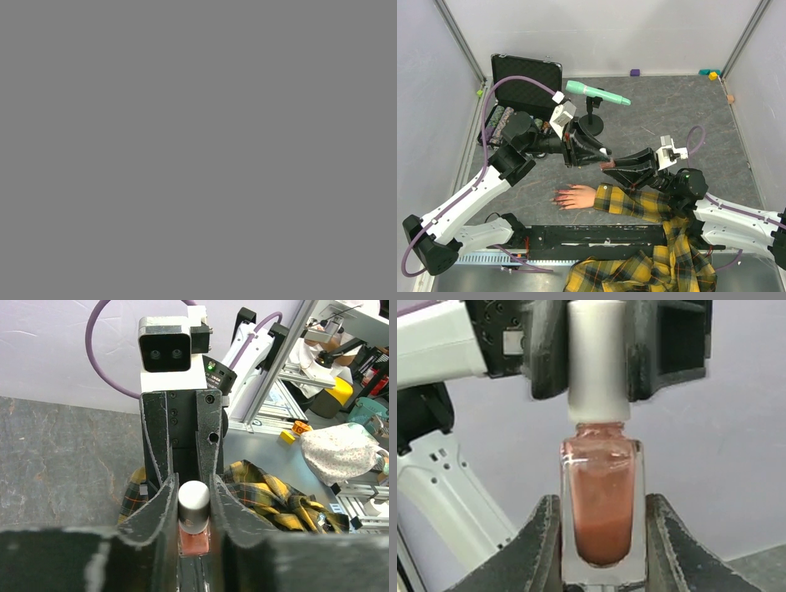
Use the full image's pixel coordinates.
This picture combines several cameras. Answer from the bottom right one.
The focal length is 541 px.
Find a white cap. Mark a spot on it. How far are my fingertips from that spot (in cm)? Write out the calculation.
Where the fingertips would meet: pixel (608, 505), depth ≈ 15.0 cm
White cap: pixel (598, 355), depth ≈ 12.7 cm
Ahead = object depth - fingertip depth = 12.7 - 15.0 = -2.3 cm
Right of the fingertips ≈ -0.2 cm
Down from the fingertips ≈ -3.8 cm
Distance = √(ahead² + right² + down²) = √((-2.3)² + (-0.2)² + (-3.8)²) = 4.4 cm
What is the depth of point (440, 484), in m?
0.482
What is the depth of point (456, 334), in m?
0.356
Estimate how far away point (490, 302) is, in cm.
32.3
